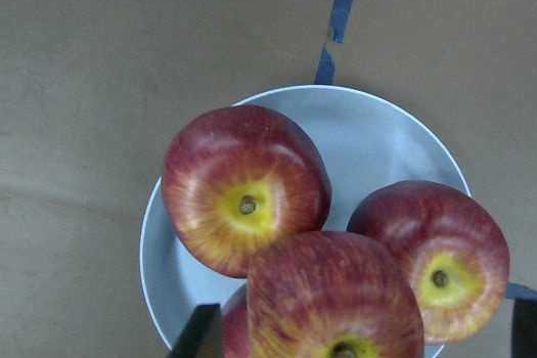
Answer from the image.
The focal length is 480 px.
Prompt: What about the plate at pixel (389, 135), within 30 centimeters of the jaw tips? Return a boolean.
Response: true

